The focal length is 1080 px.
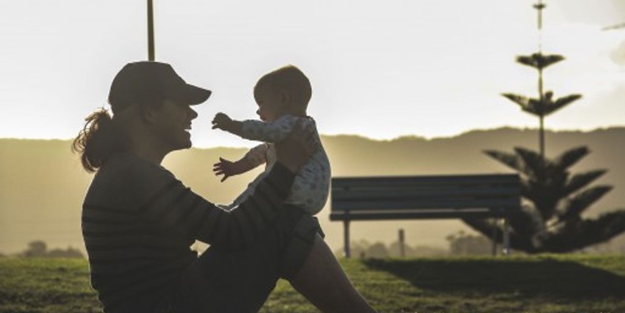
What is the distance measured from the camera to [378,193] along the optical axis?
45.1 ft

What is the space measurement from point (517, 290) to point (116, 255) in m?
6.78

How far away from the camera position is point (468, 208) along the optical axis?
45.5ft

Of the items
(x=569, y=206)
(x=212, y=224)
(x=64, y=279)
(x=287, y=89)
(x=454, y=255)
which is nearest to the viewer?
(x=212, y=224)

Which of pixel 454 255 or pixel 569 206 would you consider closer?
pixel 454 255

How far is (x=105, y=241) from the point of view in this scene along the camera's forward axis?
3605 mm

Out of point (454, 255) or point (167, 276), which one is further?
point (454, 255)

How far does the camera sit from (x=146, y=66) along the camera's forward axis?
3.78 m

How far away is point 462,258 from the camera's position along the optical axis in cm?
1183

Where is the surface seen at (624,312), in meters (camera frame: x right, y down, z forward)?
(2.59, 1.29, 8.94)

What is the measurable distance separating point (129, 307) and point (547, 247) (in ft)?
99.1

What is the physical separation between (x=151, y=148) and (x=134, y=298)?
51cm

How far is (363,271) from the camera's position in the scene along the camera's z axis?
10.9 meters

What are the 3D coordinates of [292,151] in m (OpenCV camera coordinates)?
(-0.07, -0.02, 3.93)

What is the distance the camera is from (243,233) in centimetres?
360

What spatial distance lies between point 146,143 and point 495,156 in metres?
30.3

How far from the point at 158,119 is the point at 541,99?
32499 mm

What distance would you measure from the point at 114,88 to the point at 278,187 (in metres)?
0.67

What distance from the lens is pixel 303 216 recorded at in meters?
3.88

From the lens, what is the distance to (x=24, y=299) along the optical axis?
9172 mm

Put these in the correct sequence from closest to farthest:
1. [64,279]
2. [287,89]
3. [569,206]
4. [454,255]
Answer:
[287,89] → [64,279] → [454,255] → [569,206]

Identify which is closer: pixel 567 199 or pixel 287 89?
pixel 287 89

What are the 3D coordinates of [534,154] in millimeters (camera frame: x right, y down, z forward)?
(6911, -48, 33531)
